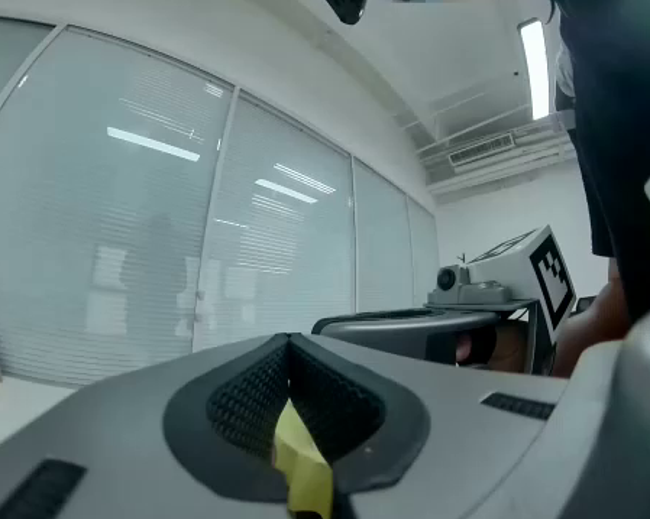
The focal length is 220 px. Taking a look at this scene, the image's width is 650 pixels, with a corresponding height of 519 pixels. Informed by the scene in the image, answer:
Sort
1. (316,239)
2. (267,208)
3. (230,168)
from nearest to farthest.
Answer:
(230,168) < (267,208) < (316,239)

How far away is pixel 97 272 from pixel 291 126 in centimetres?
132.0

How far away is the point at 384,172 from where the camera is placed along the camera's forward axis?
204.4cm

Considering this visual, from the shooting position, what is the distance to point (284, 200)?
1.158m

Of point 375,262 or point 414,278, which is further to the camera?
point 414,278

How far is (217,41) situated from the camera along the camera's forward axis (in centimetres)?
84.8

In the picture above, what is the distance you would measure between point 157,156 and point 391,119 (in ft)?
8.915

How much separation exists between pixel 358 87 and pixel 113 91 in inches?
88.68

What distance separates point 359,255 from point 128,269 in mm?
1394

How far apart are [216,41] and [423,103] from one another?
2255 mm

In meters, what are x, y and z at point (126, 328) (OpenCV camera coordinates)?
(-0.719, 0.291, 0.612)

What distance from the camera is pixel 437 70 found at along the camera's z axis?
1.706 meters

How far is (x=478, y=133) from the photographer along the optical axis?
2.363 metres

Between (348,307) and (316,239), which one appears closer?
(316,239)

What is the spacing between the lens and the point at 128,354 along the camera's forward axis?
60.7cm

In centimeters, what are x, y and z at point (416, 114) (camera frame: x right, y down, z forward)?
(115.9, -168.3, 224.1)

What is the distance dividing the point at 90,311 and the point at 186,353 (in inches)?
16.06

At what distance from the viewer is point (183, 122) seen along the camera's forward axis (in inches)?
30.00

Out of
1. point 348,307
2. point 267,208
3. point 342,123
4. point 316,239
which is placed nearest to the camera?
point 267,208

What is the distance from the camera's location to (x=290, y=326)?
1.131m

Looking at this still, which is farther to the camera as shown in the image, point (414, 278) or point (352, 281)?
point (414, 278)

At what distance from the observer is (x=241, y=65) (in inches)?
38.20

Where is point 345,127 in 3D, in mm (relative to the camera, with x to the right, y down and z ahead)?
(202, -1103, 1657)
